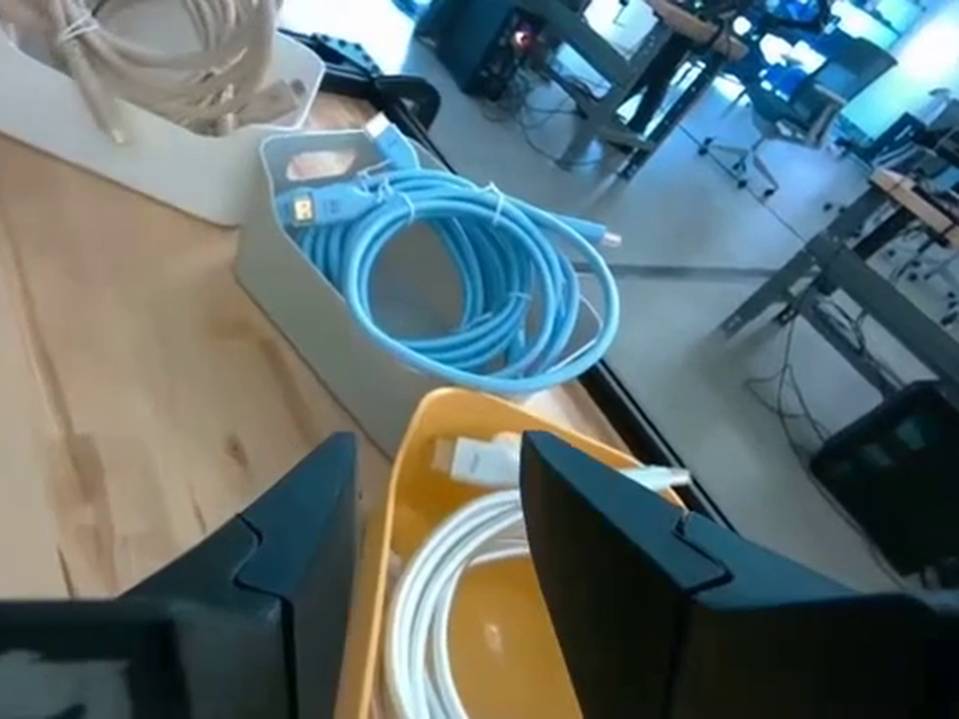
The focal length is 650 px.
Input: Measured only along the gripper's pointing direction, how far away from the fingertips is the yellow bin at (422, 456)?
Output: 0.165 m in the pointing direction.
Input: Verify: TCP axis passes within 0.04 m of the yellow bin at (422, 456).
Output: nope
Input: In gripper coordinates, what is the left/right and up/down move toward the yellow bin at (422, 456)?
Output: You'd move 0.003 m to the right and 0.091 m down.
